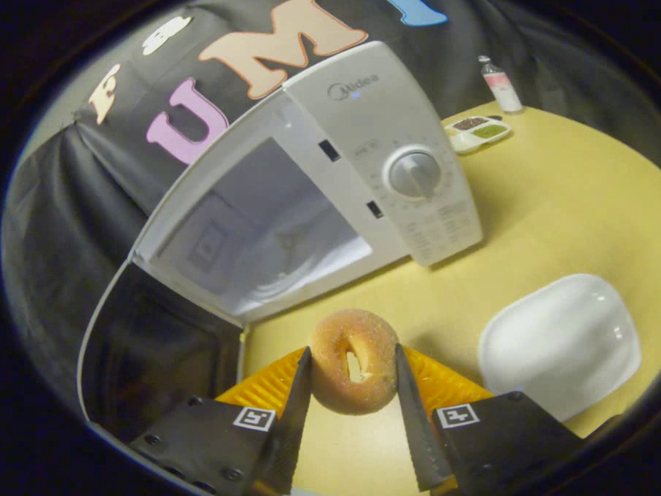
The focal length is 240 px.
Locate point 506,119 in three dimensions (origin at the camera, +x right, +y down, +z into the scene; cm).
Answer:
(39.3, -34.3, 34.1)

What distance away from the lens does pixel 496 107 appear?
391 mm

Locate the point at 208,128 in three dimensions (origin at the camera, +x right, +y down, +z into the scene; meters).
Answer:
(-0.367, -0.396, 0.534)

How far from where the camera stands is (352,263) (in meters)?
0.286

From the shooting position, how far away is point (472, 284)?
20.8cm

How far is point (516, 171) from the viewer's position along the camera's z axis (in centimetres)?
25.5

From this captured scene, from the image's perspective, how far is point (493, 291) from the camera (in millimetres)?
187

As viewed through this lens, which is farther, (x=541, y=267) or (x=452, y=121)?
(x=452, y=121)

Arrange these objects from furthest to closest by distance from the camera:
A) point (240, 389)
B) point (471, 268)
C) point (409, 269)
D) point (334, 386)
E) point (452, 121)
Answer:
point (452, 121), point (409, 269), point (471, 268), point (334, 386), point (240, 389)

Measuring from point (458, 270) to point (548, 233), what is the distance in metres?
0.124

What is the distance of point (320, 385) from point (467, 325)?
154 mm

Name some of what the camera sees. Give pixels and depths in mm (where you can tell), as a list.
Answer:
- table [577, 205]
- dark glass door [154, 343]
- sugared donut [353, 360]
- microwave [386, 154]: 155 mm
- small divided dish [478, 130]: 348 mm
- bare white plate [557, 343]

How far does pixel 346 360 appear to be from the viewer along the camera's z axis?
127 millimetres

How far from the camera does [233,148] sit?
0.562ft

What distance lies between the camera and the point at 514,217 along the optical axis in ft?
0.718

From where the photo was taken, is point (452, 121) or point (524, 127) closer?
point (524, 127)

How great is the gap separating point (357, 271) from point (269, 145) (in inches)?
7.82

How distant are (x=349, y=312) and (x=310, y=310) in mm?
194
